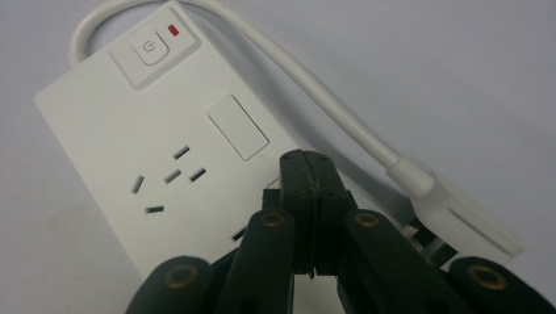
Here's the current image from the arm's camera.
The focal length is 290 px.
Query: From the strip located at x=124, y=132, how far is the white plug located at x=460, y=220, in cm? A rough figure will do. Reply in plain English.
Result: The strip located at x=124, y=132 and the white plug located at x=460, y=220 are 14 centimetres apart.
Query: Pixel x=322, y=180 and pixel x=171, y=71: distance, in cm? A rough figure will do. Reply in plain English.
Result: From pixel x=322, y=180 to pixel x=171, y=71 it is 9 centimetres.
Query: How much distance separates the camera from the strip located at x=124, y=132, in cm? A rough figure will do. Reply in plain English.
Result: The camera is separated from the strip located at x=124, y=132 by 13 centimetres.
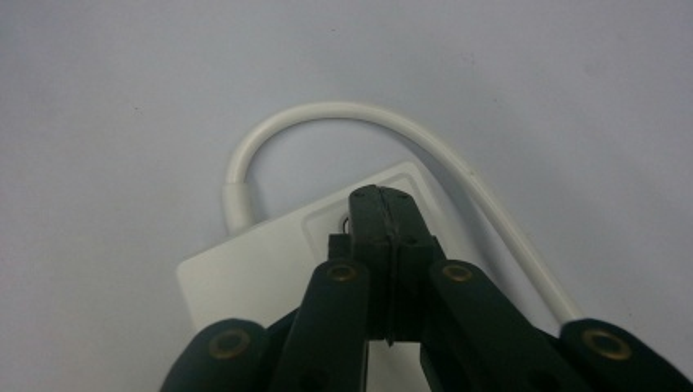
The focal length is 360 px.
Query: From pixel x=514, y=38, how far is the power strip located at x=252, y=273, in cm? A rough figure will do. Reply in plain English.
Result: Pixel x=514, y=38 and the power strip located at x=252, y=273 are 14 centimetres apart.
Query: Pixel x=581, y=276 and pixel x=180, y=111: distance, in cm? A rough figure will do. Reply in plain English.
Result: From pixel x=581, y=276 to pixel x=180, y=111 it is 17 centimetres.
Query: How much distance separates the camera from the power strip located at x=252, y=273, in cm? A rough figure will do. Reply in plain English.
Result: The camera is separated from the power strip located at x=252, y=273 by 11 centimetres.
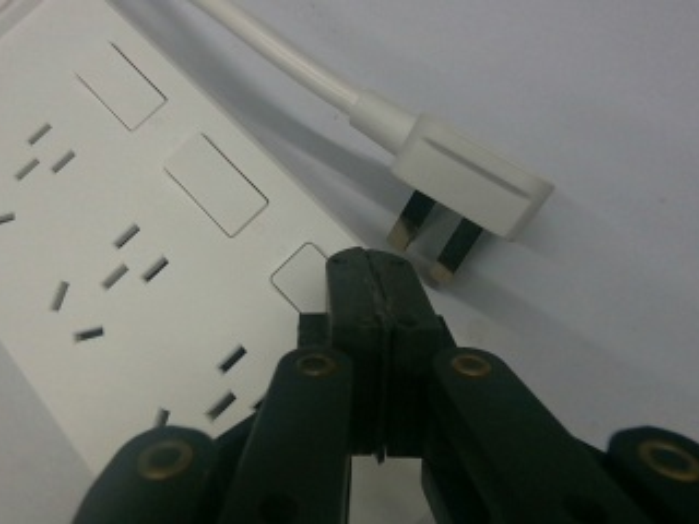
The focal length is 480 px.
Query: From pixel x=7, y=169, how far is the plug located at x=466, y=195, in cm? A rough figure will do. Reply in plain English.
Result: Pixel x=7, y=169 and the plug located at x=466, y=195 are 12 centimetres apart.
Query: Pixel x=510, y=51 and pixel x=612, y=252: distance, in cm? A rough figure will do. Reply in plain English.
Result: From pixel x=510, y=51 to pixel x=612, y=252 it is 7 centimetres.
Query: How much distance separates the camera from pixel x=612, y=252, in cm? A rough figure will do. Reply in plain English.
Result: The camera is separated from pixel x=612, y=252 by 13 centimetres.
